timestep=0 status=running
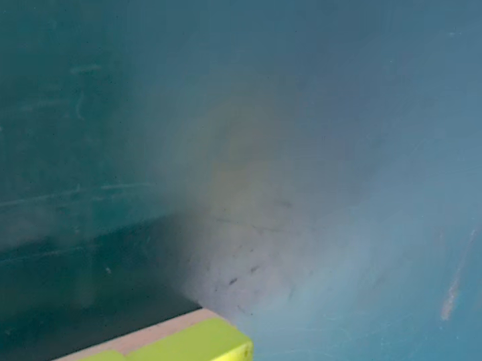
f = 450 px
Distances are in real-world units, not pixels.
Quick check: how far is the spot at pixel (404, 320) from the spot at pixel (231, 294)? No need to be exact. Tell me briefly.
About 13 cm.
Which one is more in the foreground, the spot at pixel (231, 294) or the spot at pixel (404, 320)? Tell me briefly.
Closer: the spot at pixel (231, 294)
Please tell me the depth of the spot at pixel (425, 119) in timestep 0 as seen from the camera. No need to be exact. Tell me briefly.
Close to 21 cm.
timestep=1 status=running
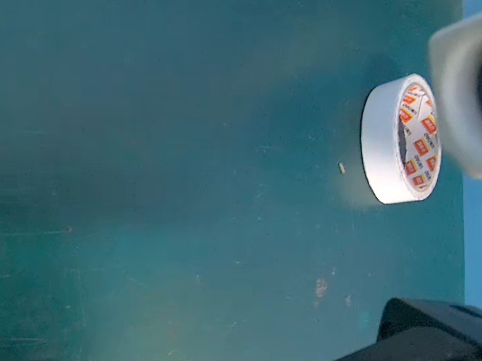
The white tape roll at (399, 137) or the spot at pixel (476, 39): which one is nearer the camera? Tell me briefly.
Looks like the spot at pixel (476, 39).
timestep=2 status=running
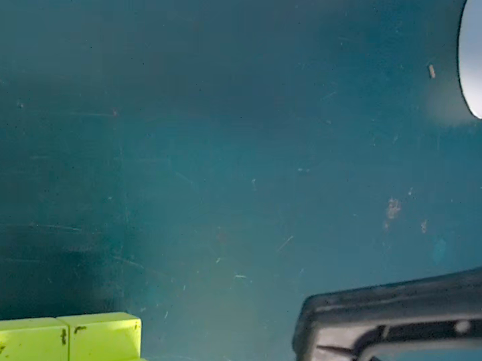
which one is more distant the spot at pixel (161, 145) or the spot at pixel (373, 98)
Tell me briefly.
Probably the spot at pixel (373, 98).
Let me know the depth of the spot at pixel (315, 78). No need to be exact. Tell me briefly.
The camera is 28 cm from the spot at pixel (315, 78).
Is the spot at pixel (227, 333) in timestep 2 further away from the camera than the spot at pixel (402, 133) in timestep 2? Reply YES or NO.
NO
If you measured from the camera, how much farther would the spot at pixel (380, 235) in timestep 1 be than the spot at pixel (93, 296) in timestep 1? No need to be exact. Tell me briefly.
Just about 23 cm.
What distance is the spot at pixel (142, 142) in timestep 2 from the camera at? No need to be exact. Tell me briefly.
20 cm.
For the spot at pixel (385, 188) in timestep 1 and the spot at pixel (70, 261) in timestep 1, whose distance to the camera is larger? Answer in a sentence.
The spot at pixel (385, 188) in timestep 1 is the farther one.
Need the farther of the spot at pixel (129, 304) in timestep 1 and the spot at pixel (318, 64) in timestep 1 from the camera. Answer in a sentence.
The spot at pixel (318, 64) in timestep 1 is the farther one.
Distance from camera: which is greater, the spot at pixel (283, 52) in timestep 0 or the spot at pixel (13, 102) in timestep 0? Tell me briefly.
The spot at pixel (283, 52) in timestep 0, it's more distant.
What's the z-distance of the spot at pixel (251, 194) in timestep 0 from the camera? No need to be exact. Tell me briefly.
I'd say 15 cm.
